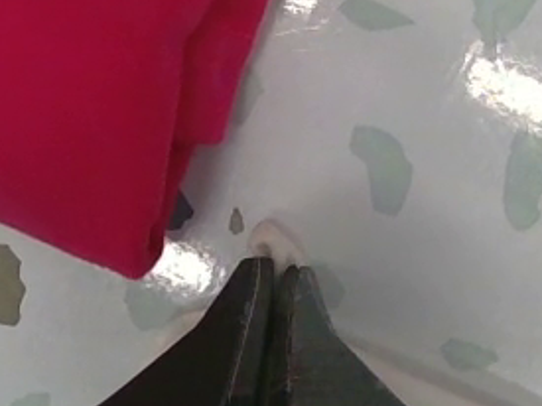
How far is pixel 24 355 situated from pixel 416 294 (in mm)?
84

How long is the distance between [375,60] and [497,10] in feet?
0.080

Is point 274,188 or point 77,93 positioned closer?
point 77,93

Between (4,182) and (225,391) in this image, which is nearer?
(225,391)

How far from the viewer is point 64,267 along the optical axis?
16.3 cm

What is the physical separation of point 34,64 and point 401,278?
79 mm

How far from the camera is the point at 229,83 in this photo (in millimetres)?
142

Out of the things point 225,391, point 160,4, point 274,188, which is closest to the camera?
point 225,391

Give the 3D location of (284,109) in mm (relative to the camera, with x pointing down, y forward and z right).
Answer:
(-18, 149, 3)

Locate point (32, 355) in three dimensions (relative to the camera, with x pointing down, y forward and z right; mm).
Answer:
(32, 169, -50)

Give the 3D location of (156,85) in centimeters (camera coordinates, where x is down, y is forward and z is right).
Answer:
(-2.0, 13.0, -1.9)

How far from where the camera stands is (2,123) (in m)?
0.135

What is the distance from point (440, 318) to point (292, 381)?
0.070 metres

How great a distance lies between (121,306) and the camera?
163 millimetres

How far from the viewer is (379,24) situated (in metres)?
0.143

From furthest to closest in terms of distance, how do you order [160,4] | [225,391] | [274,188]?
1. [274,188]
2. [160,4]
3. [225,391]

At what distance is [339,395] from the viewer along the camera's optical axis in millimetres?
86

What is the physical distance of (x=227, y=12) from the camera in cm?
13.4

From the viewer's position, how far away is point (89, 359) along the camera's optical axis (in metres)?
0.167

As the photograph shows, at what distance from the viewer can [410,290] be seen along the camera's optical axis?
0.501 ft

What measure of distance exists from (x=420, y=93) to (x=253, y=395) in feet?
0.250

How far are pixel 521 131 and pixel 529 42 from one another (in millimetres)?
17
